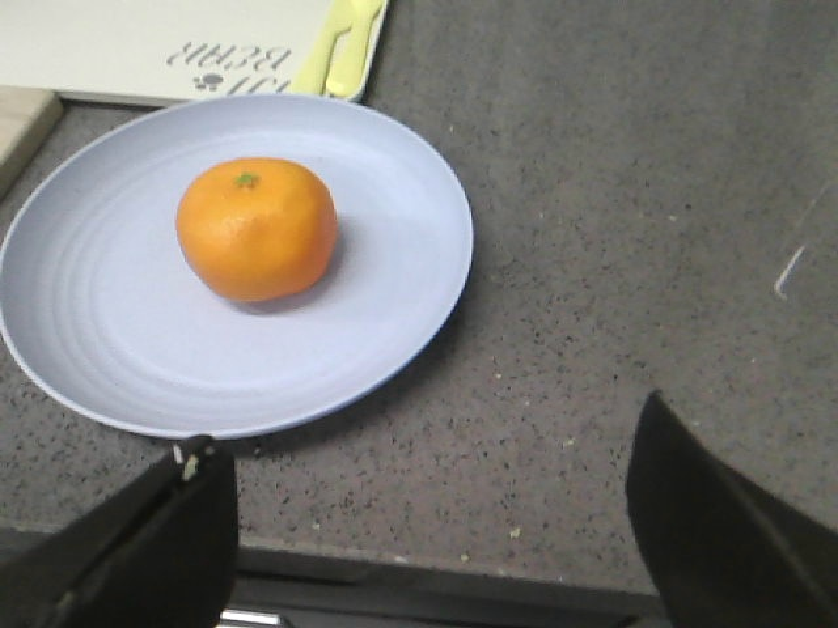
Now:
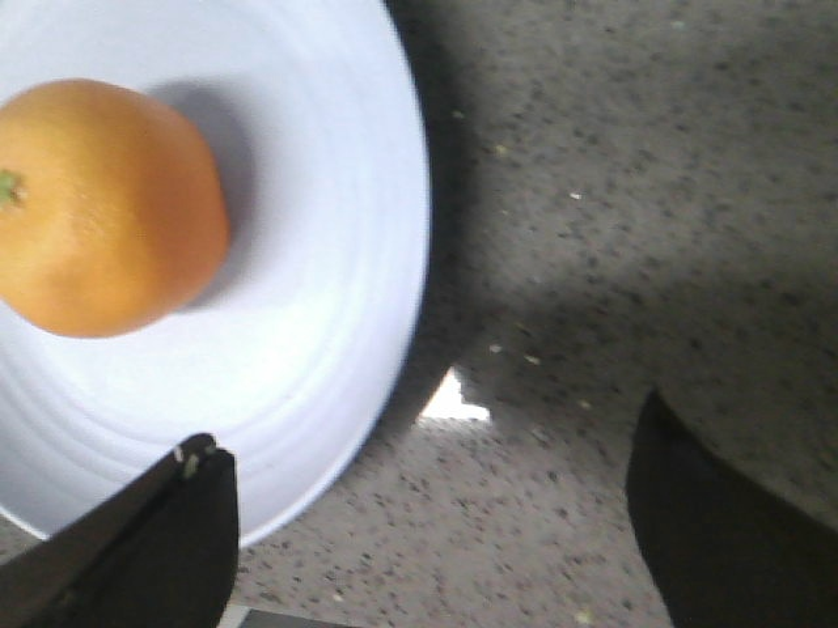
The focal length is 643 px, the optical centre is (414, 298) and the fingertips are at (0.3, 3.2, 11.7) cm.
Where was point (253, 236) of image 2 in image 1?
[333, 282]
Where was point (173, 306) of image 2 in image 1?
[284, 285]
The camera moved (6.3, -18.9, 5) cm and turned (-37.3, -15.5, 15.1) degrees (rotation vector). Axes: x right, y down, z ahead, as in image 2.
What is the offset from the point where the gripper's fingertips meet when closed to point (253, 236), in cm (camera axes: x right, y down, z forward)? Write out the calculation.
Same point in image 1: (333, 282)
Lens distortion: small
With the camera's turn undone = (333, 282) rotated by (37.3, 15.5, -15.1) degrees = (445, -210)
Parallax in y = -210 - 236 = -446 px
Pixels from centre = -210 - 298 = -508 px
Depth = (focal length * move down - pixels from centre * move ahead) / parallax = (643 * (-18.9) - (-508) * 5) / (-446) = (-12152.7 - (-2540)) / (-446) = -9612.7 / (-446) = 21.6 cm
Right of the camera = (x - centre x) * depth / focal length = (253 - 414) * 21.6 / 643 = -5.4 cm
Down from the camera = (y - centre y) * depth / focal length = (236 - 298) * 21.6 / 643 = -2.1 cm
Offset = (right, down, depth) - fingertips = (-5.4, -2.1, 21.6) - (0.3, 3.2, 11.7) = (-5.7, -5.3, 9.9) cm
Between the fingers? no
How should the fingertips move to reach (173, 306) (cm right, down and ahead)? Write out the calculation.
Same point in image 1: (284, 285)
Lens distortion: small
With the camera's turn undone = (284, 285) rotated by (37.3, 15.5, -15.1) degrees = (390, -181)
Parallax in y = -181 - 306 = -487 px
Pixels from centre = -181 - 298 = -479 px
Depth = (focal length * move down - pixels from centre * move ahead) / parallax = (643 * (-18.9) - (-479) * 5) / (-487) = (-12152.7 - (-2395)) / (-487) = -9757.7 / (-487) = 20.0 cm
Right of the camera = (x - centre x) * depth / focal length = (173 - 414) * 20.0 / 643 = -7.5 cm
Down from the camera = (y - centre y) * depth / focal length = (306 - 298) * 20.0 / 643 = 0.2 cm
Offset = (right, down, depth) - fingertips = (-7.5, 0.2, 20.0) - (0.3, 3.2, 11.7) = (-7.8, -3.0, 8.3) cm
Between the fingers? no
